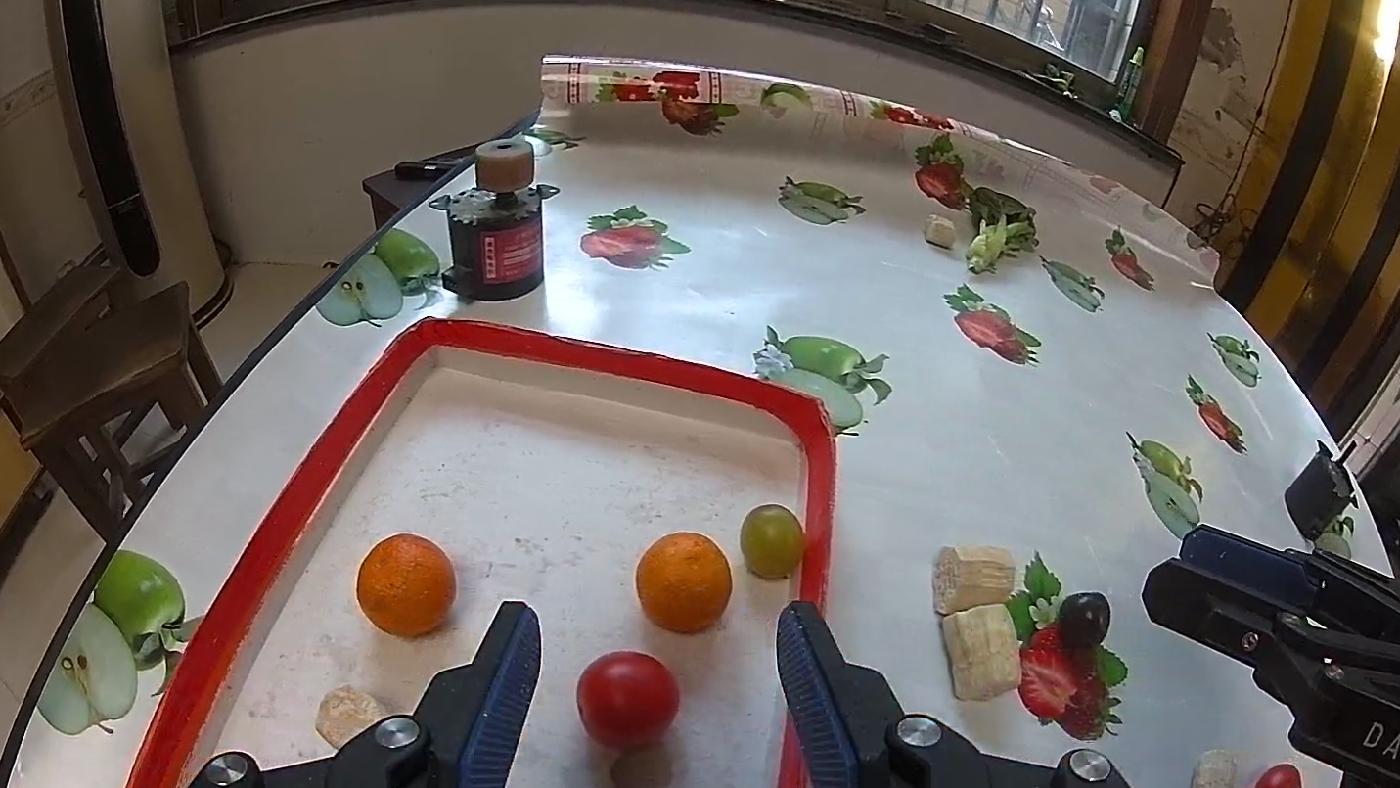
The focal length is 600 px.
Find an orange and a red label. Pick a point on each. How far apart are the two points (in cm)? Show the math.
Orange: pixel (684, 576), depth ≈ 20.0 cm
Red label: pixel (510, 253), depth ≈ 32.3 cm
Difference across the image ≈ 18.2 cm
Depth difference = 32.3 − 20.0 = 12.3 cm
Distance = √(difference across the image² + depth difference²) = √(18.2² + 12.3²) = 22.0 cm
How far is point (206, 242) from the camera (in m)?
1.41
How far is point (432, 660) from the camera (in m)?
0.20
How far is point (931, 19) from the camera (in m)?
0.95
